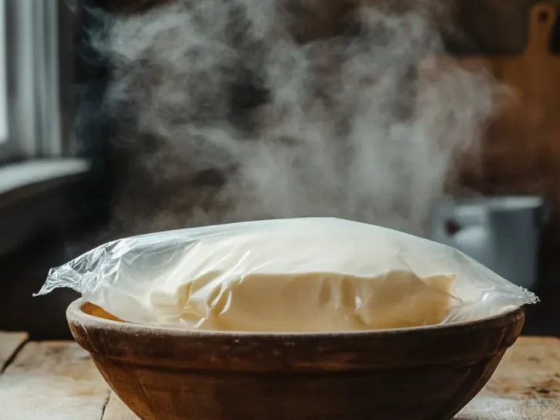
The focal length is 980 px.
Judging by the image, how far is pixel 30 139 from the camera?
2501mm

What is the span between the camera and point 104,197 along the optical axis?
8.83ft

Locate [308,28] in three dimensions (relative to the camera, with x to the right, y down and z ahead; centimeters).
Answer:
(8, -49, 266)

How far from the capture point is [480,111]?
2.52 metres

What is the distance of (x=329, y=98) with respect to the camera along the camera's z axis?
8.72ft

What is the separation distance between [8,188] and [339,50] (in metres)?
1.12

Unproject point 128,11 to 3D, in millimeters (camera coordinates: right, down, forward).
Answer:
(-406, -535, 2650)

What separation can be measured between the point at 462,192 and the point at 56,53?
1.11 m

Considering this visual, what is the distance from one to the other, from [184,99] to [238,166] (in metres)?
0.23

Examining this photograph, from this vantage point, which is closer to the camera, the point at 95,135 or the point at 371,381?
the point at 371,381

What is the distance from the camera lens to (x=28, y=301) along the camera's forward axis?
1742mm

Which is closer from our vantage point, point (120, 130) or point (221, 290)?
point (221, 290)

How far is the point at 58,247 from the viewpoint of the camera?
232cm

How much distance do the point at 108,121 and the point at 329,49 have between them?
637 mm

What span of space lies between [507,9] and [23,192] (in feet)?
4.75

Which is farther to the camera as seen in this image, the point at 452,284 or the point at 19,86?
the point at 19,86

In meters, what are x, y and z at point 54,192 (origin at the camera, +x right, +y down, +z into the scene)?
(-0.55, -0.04, 2.41)

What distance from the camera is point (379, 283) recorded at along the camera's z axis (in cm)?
64

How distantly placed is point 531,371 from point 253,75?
1.85 m

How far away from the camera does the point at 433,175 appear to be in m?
2.55

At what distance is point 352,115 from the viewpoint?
8.71 feet
